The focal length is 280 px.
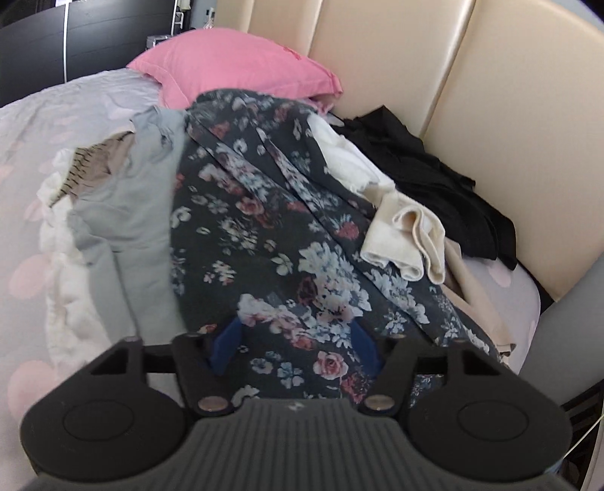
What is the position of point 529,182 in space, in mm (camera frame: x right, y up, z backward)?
(442, 134, -385)

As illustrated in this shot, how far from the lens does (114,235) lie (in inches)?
8.00

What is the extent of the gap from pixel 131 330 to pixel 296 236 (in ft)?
0.418

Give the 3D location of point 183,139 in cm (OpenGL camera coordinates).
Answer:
(-13.0, 13.1, -28.6)

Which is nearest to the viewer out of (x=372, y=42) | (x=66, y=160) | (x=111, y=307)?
(x=111, y=307)

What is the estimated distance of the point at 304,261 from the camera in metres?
0.184

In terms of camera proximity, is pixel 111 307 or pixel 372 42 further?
pixel 372 42

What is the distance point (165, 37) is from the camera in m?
1.127

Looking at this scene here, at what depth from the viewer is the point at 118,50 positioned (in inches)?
55.95

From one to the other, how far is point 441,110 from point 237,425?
64.9 centimetres

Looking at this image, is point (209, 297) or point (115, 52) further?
point (115, 52)

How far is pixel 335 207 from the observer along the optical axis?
21.5cm

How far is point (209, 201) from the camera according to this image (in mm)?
214

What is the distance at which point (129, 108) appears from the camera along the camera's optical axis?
60.8cm

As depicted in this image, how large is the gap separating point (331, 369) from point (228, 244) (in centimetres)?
10.5

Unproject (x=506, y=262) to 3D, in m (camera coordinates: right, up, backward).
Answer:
(0.385, -0.017, -0.413)

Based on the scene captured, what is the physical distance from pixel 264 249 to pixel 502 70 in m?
0.564

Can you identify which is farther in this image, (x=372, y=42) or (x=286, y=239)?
(x=372, y=42)

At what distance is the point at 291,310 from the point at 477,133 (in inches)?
21.13

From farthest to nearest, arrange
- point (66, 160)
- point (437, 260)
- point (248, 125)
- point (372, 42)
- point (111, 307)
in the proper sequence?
point (372, 42) > point (66, 160) > point (248, 125) > point (437, 260) > point (111, 307)

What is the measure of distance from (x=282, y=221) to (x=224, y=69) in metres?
0.584

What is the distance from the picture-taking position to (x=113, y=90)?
723 millimetres

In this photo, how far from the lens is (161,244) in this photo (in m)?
0.200
